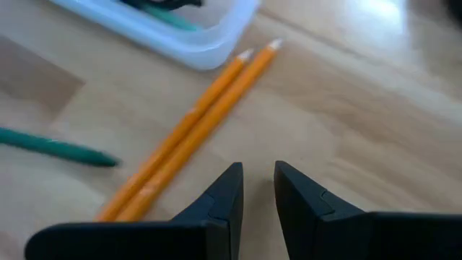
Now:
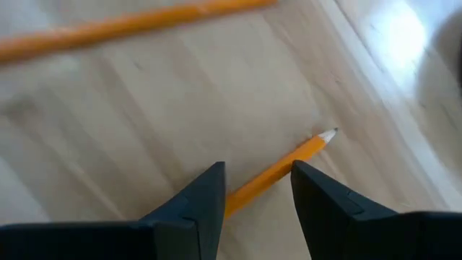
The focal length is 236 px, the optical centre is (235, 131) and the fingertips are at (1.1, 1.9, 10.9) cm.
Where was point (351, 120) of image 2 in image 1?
[366, 124]
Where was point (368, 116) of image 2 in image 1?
[382, 112]
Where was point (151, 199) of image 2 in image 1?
out of view
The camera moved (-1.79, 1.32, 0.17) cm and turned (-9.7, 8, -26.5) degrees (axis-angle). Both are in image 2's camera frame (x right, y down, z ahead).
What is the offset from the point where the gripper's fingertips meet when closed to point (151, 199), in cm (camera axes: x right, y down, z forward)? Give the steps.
In image 1: out of view, so can't triangulate
Depth by eye: about 10.6 cm
Right of the camera = (x - centre x) * depth / focal length = (151 - 235) * 10.6 / 236 = -3.8 cm
Down from the camera = (y - centre y) * depth / focal length = (199 - 131) * 10.6 / 236 = 3.1 cm
Offset = (right, down, depth) - fingertips = (-3.8, 3.1, 10.6) - (1.1, 1.9, 10.9) = (-4.9, 1.2, -0.3) cm
Is that point where the fingertips would close? maybe
